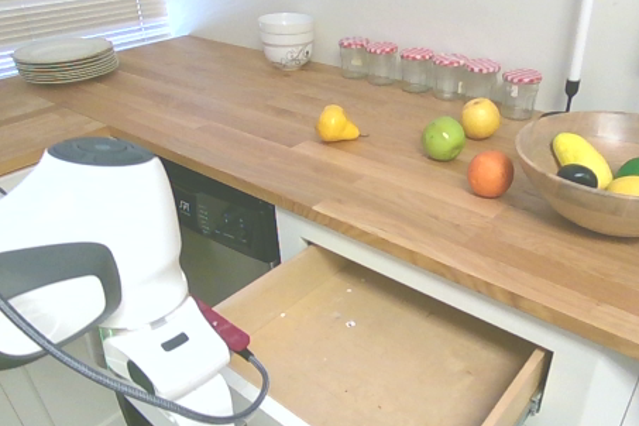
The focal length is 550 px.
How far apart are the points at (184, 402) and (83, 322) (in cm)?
10.0
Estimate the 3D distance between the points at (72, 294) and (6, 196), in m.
0.074
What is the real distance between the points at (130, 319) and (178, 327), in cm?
3.8
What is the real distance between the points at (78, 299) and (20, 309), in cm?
3.3
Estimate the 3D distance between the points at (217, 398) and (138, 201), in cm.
16.6
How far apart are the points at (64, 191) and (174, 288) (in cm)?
11.5
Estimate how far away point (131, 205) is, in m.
0.373
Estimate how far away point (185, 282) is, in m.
0.449
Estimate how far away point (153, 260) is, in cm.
39.8
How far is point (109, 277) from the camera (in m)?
0.368
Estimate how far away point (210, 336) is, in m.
0.437
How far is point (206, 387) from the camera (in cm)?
42.8
